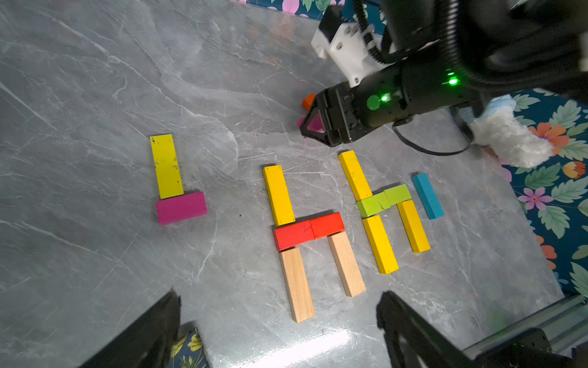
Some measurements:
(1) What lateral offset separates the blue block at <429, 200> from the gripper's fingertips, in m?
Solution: right by 0.300 m
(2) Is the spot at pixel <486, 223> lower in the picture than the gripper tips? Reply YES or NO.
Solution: NO
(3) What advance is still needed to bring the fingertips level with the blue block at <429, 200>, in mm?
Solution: approx. 302 mm
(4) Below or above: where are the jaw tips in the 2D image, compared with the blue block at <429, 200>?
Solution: below
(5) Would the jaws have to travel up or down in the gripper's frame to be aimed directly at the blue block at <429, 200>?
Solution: down
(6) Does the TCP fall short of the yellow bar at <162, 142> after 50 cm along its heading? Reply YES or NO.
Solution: NO
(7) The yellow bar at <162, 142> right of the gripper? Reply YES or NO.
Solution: NO
